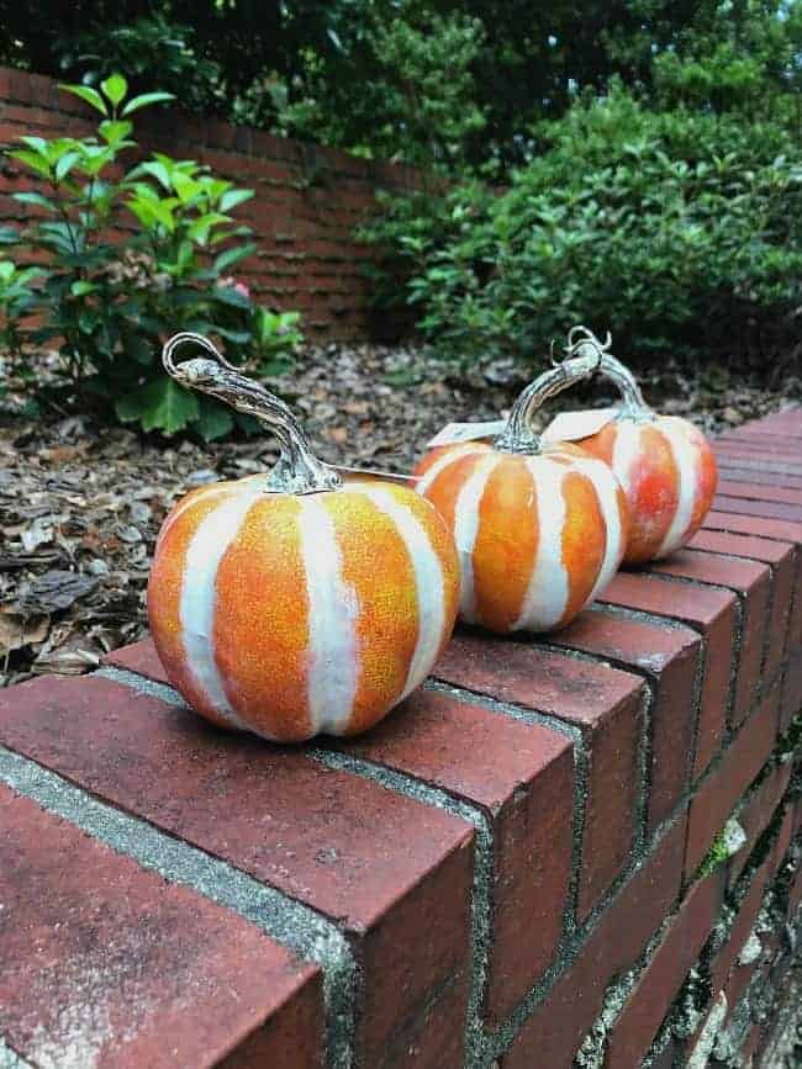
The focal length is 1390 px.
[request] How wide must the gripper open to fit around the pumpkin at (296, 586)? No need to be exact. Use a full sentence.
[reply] The real-world width of the pumpkin at (296, 586) is close to 14cm.
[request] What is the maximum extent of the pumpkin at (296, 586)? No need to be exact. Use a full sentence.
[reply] At full length, the pumpkin at (296, 586) measures close to 19cm.
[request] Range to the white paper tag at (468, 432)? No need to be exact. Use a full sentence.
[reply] From the lens, the white paper tag at (468, 432) is about 80cm away.
